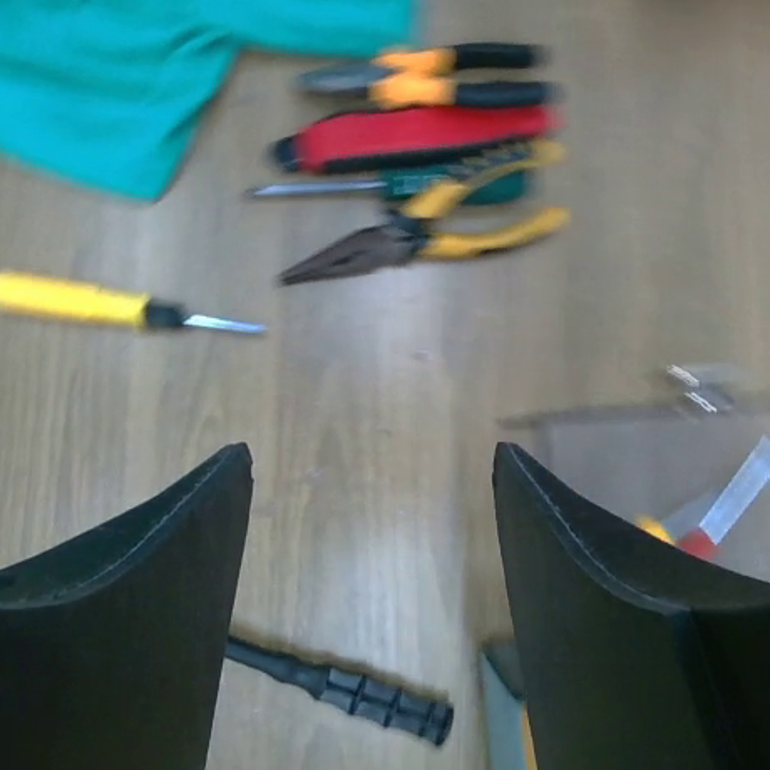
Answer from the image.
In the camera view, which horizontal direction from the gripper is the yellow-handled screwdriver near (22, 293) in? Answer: left
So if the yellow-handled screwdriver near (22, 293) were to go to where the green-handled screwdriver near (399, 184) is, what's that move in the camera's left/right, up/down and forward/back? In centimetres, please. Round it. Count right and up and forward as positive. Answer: [+19, +6, +2]
